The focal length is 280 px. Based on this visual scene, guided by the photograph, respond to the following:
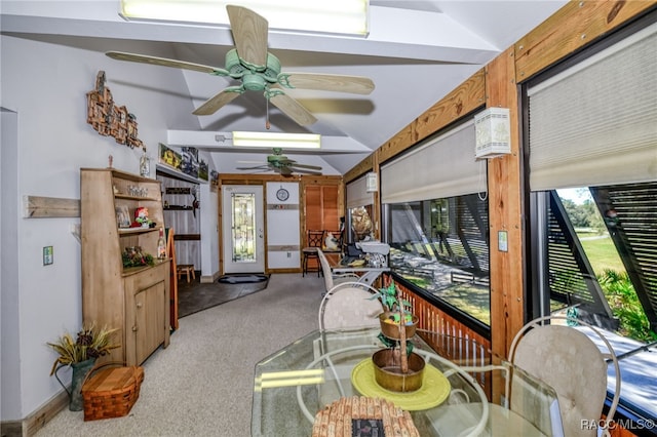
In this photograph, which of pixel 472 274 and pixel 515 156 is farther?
pixel 472 274

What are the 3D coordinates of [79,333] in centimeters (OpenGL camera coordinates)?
(-193, -89, -217)

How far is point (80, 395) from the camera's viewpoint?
6.84ft

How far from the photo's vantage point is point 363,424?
91cm

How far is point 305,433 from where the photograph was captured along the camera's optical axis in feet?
3.40

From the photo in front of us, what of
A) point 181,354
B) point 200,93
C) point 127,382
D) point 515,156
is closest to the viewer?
point 515,156

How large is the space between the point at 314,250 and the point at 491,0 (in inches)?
208

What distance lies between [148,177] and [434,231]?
322 centimetres

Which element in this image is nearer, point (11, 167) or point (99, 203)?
point (11, 167)

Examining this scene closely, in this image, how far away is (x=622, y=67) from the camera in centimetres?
113

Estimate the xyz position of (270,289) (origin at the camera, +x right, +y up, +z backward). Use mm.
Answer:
(-1137, -1399, -5492)

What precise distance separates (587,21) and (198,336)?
13.6 feet

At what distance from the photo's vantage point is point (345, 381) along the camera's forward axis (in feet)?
4.44

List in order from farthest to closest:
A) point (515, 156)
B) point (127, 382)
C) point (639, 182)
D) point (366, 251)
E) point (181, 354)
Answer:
point (366, 251), point (181, 354), point (127, 382), point (515, 156), point (639, 182)

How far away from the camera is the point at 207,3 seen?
140cm

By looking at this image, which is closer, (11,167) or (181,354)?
(11,167)

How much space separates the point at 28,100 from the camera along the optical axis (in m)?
1.90

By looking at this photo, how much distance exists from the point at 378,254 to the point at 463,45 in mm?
2631

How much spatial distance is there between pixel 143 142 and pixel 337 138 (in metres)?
2.57

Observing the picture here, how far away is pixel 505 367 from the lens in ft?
4.49

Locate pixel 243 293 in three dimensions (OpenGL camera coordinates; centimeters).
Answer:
(-158, -140, -521)

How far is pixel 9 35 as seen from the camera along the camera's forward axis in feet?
5.99

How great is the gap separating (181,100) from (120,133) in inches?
69.4
